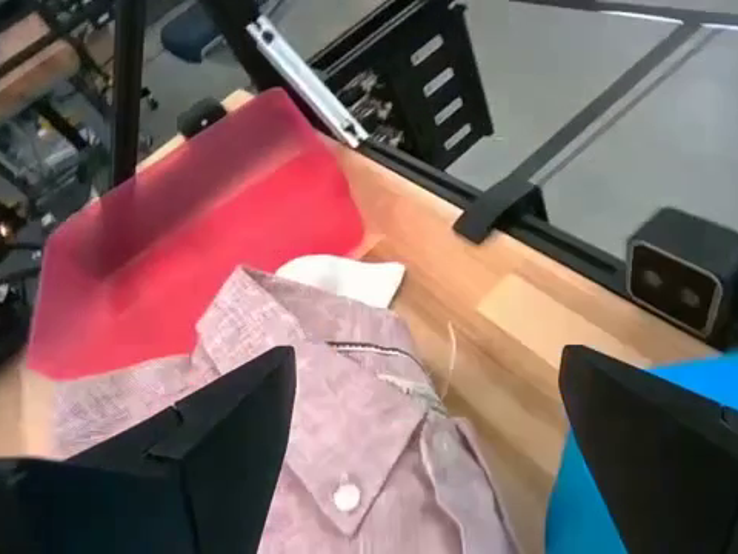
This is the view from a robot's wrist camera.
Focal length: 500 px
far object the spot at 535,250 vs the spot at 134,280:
the spot at 134,280
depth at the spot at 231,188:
0.497 m
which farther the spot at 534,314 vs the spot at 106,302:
the spot at 106,302
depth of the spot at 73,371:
0.375 m
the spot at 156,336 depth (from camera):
0.392 m
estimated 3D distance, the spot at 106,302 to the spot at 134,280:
0.031 m
